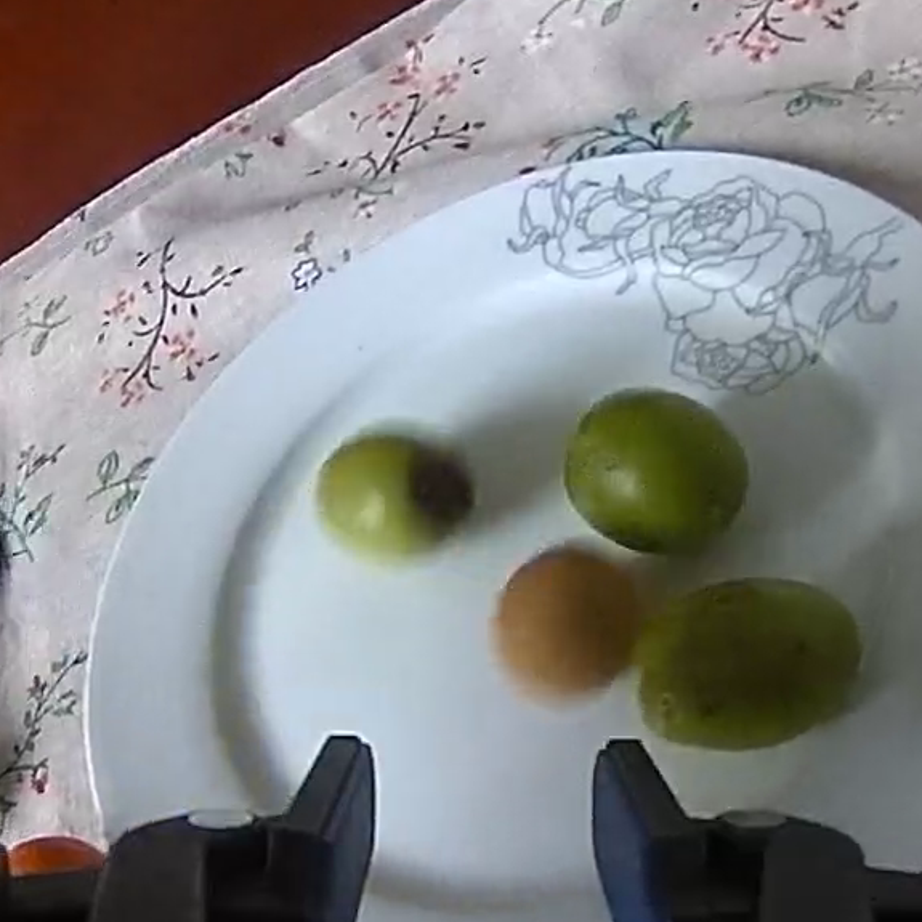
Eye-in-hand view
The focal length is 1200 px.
Width across the brown round fruit at column 563, row 627, please.

roughly 2.6cm

How far is the brown round fruit at column 563, row 627 away from the white plate at column 884, row 396?

roughly 7.6cm

